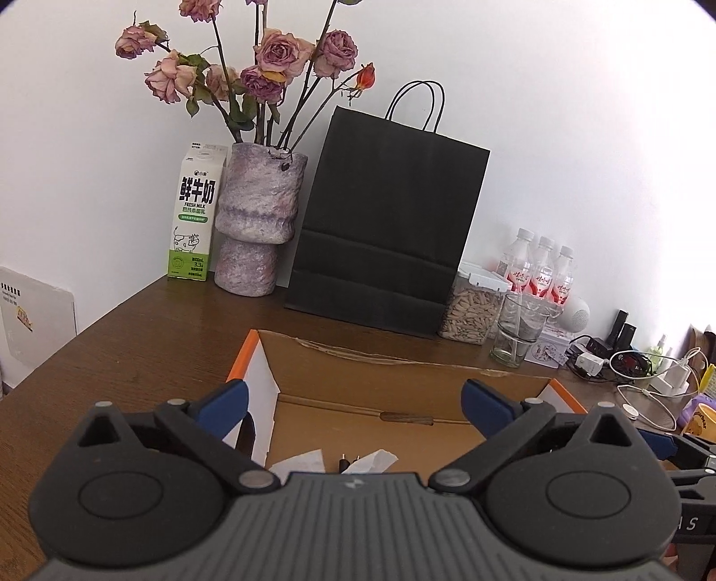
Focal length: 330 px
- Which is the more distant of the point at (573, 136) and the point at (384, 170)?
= point at (573, 136)
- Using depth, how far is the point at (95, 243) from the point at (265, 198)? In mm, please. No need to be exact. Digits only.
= 470
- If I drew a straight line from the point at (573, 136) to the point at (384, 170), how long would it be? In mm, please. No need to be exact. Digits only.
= 464
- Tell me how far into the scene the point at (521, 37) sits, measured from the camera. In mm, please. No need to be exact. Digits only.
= 474
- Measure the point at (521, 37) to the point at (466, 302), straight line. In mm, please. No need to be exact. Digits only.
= 585
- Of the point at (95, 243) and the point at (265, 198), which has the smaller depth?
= point at (265, 198)
